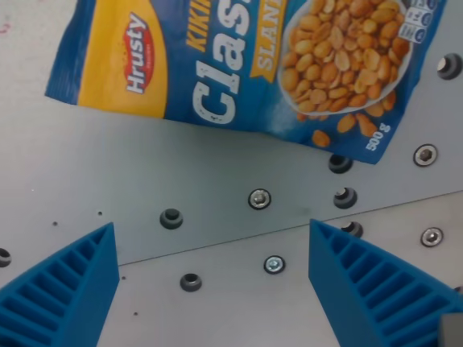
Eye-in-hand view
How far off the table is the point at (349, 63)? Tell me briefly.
It's 2.5 cm up.

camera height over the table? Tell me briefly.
It's 33.6 cm up.

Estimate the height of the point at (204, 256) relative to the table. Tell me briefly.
Its height is 0.0 cm.

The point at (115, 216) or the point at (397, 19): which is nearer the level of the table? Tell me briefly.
The point at (115, 216) is lower.

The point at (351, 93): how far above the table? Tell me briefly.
It's 2.1 cm up.

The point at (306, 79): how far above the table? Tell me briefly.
It's 3.0 cm up.

